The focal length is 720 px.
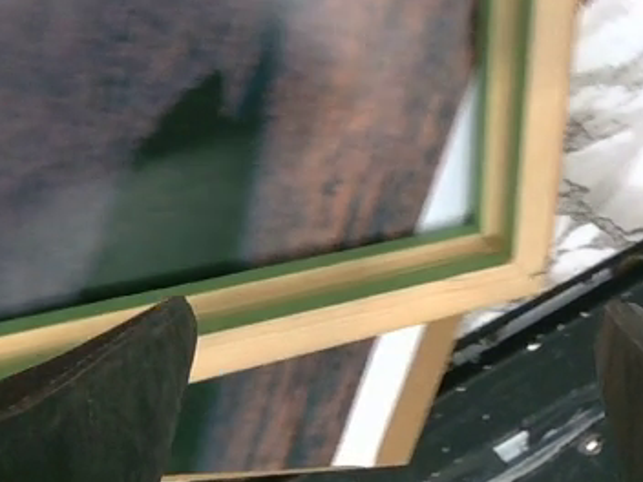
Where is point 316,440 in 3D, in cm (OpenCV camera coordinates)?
(-0.1, 7.3, 26.5)

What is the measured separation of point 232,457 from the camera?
0.839 feet

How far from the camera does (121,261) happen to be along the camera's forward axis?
210 mm

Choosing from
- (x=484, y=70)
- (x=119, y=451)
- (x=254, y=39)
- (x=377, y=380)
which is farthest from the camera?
(x=377, y=380)

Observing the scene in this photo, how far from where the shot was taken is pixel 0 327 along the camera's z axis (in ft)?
0.678

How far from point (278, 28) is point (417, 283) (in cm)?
8.6

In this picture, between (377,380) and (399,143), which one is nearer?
(399,143)

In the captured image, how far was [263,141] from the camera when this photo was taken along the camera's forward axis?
20.5 centimetres

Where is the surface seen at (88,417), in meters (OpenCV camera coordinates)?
(-0.033, 0.025, 0.109)

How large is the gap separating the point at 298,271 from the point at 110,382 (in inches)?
4.36

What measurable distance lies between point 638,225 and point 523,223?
0.268ft

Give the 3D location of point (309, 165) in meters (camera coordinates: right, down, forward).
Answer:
(-0.003, -0.022, 0.212)

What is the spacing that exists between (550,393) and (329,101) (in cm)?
17.5

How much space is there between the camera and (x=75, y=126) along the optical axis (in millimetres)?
189

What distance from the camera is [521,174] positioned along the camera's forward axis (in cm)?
21.1

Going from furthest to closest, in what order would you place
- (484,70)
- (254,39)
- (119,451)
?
(484,70), (254,39), (119,451)

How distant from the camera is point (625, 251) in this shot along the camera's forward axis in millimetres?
278

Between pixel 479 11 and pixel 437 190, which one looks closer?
pixel 479 11

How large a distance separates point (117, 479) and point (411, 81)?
0.450ft

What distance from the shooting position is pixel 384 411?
0.269 m

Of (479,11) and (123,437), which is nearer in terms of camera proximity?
(123,437)

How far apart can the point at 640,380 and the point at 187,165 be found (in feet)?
0.436

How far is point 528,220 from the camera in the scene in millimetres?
219
